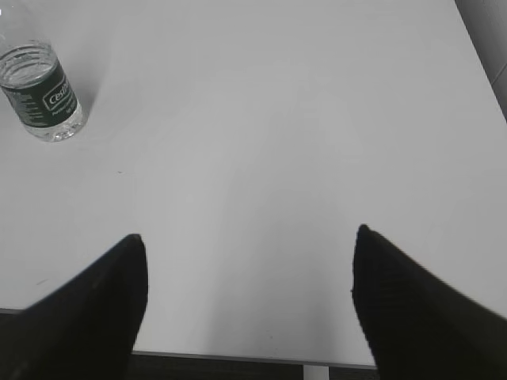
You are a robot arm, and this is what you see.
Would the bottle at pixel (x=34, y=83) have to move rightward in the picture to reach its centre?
yes
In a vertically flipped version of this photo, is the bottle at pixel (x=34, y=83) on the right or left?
left
